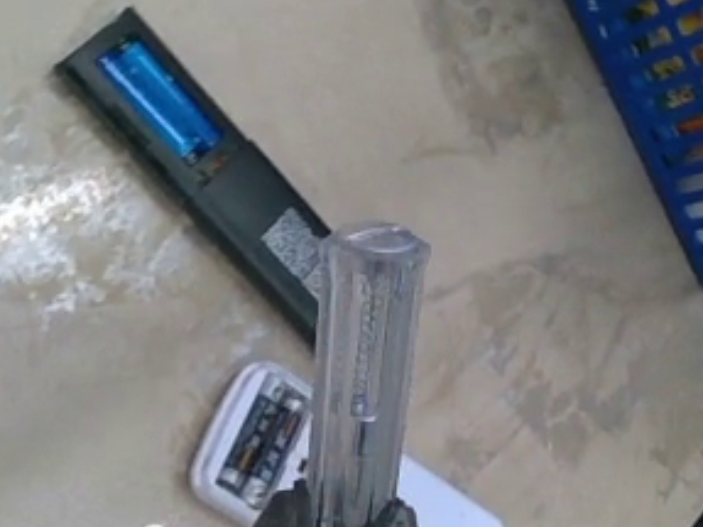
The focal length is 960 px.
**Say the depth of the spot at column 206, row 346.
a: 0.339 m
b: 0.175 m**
a

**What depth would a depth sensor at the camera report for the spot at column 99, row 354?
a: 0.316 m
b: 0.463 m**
a

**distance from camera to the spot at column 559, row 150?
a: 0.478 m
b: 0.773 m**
a

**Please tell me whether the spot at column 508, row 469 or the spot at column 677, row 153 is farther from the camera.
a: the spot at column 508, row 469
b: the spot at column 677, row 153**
b

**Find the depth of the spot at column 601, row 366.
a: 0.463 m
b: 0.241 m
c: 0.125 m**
a

